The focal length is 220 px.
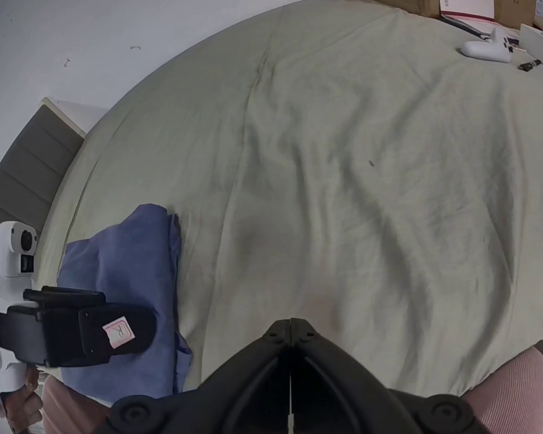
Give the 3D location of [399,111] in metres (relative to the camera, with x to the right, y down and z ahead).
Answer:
(0.127, -0.110, 0.188)

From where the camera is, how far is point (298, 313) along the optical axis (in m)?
0.143

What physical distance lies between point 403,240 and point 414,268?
0.021 m

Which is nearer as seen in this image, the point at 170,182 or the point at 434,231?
the point at 434,231

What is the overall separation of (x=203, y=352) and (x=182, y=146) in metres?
0.264

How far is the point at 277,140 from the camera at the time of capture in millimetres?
225

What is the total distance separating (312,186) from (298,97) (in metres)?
0.139

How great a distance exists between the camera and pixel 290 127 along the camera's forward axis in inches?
8.99

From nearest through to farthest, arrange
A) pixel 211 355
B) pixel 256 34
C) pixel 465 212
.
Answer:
pixel 465 212
pixel 211 355
pixel 256 34

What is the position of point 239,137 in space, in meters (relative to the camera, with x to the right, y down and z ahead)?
(-0.039, -0.094, 0.253)

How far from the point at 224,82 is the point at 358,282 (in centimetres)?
39.1

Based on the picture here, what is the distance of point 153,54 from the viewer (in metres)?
0.768

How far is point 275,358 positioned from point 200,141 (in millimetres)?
280

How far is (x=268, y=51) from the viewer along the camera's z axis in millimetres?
370

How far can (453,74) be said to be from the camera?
0.185 metres

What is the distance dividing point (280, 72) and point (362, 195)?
0.840 ft

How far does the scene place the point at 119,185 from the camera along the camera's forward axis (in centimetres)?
33.8

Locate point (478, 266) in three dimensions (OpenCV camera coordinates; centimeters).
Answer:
(14.0, 3.1, 10.5)

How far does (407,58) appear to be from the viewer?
0.226m

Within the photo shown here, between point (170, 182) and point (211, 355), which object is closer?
point (211, 355)

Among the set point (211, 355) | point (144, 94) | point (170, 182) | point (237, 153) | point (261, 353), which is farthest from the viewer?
point (144, 94)

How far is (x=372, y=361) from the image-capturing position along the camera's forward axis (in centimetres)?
11.0

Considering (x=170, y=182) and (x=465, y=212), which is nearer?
(x=465, y=212)
